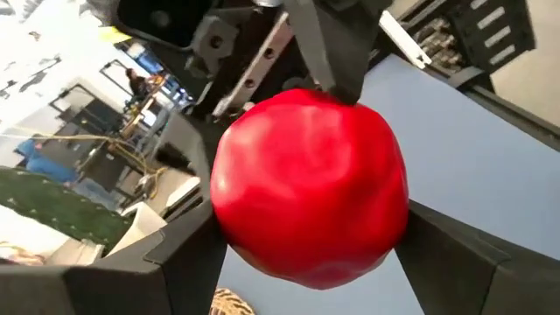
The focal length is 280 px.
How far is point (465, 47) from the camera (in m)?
0.531
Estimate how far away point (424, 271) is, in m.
0.081
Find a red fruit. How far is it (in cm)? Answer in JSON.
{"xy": [310, 192], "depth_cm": 7.8}
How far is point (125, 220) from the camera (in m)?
0.527
